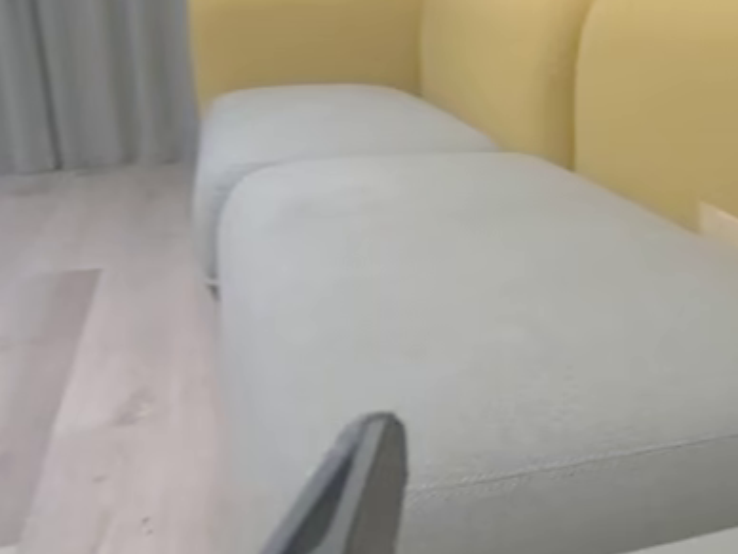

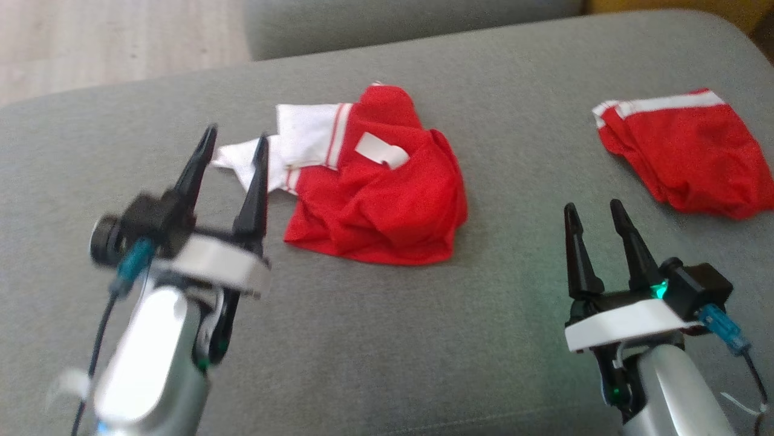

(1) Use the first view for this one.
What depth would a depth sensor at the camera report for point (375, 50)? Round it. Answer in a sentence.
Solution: That's 9 feet.
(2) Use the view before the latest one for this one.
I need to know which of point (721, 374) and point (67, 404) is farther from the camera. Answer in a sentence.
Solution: My answer is point (67, 404).
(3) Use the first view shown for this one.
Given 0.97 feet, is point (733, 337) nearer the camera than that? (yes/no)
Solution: no
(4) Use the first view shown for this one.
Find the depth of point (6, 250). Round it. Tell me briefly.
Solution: 8 feet, roughly.
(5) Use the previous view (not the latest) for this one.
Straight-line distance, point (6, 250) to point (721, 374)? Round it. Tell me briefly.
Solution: Roughly 7 feet.
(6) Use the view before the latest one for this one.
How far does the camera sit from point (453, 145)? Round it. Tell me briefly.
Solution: Around 6 feet.
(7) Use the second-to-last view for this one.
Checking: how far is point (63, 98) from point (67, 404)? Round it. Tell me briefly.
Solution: About 7 feet.
